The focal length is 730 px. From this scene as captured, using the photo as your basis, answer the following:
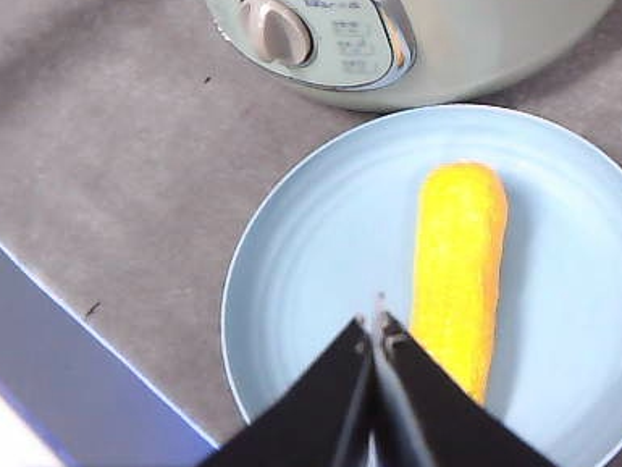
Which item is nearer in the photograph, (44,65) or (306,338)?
(306,338)

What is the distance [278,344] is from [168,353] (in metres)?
0.059

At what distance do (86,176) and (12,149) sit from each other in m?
0.065

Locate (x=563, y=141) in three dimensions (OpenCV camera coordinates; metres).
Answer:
(0.121, -0.044, 0.341)

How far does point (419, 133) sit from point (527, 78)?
0.210 feet

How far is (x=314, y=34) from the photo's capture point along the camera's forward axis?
34.1 cm

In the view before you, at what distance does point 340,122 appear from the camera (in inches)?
16.35

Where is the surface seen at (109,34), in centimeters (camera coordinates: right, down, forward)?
(-13.9, -13.8, 51.2)

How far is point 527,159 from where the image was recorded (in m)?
0.355

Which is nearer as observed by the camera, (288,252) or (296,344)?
(296,344)

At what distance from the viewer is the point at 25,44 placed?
1.739 feet

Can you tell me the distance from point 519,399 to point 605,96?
6.75 inches

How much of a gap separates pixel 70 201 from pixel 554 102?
0.282m

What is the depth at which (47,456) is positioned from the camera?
0.362 metres

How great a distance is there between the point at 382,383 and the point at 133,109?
0.391 m

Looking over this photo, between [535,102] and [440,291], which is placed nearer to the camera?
[440,291]

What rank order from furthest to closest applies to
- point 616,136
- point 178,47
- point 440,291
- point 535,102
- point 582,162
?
1. point 178,47
2. point 535,102
3. point 616,136
4. point 582,162
5. point 440,291

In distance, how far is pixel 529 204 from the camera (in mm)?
348

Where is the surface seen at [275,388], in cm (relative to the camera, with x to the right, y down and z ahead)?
(-1.6, 6.9, 33.4)

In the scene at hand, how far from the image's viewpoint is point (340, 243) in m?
0.369

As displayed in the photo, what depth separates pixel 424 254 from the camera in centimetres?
32.1

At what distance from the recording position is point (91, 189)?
0.441 m

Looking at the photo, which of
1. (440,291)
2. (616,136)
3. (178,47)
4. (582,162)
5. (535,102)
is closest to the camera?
(440,291)
